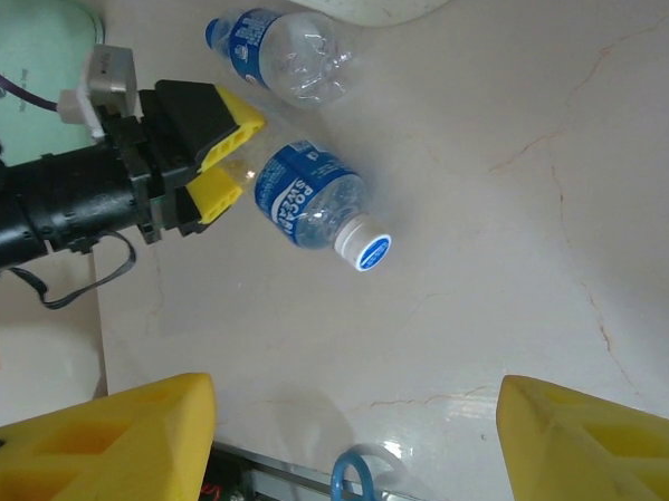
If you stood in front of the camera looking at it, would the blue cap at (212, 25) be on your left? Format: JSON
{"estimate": "no"}
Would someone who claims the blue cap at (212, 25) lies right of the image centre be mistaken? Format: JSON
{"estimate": "yes"}
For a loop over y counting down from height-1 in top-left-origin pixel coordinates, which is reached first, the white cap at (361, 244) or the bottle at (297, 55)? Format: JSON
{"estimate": "the white cap"}
